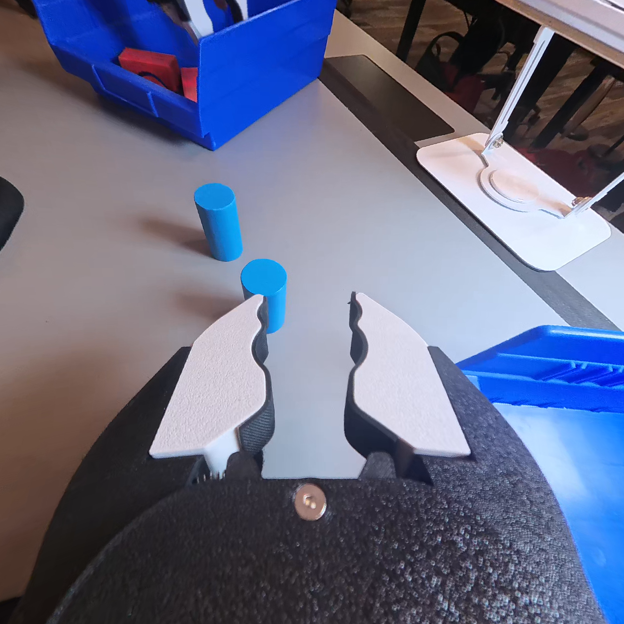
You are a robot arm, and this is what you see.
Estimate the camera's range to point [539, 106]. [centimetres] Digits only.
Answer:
211.9
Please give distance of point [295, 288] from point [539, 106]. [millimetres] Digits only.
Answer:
3034
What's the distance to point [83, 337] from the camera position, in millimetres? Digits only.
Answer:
200
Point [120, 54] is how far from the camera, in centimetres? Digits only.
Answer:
34.4
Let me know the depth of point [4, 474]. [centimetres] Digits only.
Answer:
15.6
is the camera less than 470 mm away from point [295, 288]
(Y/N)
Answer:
Y.
